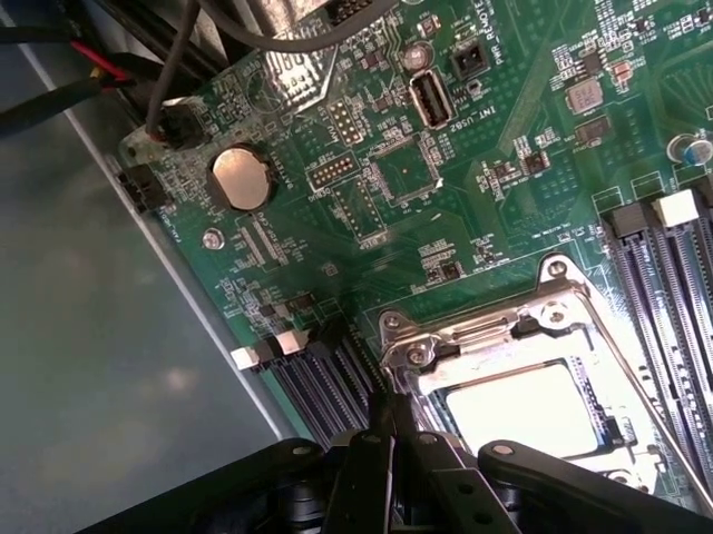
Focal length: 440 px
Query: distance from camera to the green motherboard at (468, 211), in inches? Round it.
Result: Roughly 5 in.
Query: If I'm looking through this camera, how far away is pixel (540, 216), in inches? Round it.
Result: Roughly 5 in.
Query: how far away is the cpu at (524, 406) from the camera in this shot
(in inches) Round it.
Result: Roughly 6 in.
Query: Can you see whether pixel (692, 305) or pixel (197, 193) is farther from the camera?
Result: Pixel (197, 193).
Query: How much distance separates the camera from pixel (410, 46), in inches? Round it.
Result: Roughly 4 in.
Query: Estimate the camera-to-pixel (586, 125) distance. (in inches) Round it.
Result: Roughly 5 in.
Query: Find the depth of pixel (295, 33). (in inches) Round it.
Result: Roughly 5 in.
